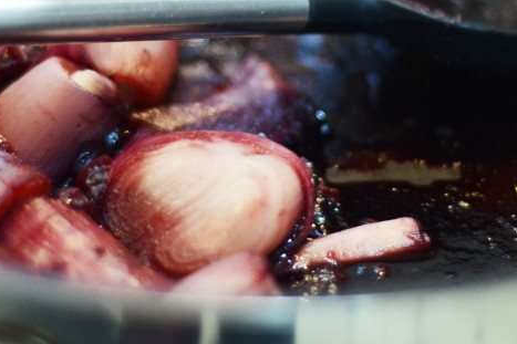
1. How far back from the lens is the pink onion piece seen at (206, 198) (centimetres)? Leave out the unit.
22.5
2. How much does the pink onion piece seen at (206, 198) measure along its longest side (centimetres)? Leave out the unit.
4.0
3. How broad is the pink onion piece seen at (206, 198) (centimetres)? Leave out the unit.
2.5
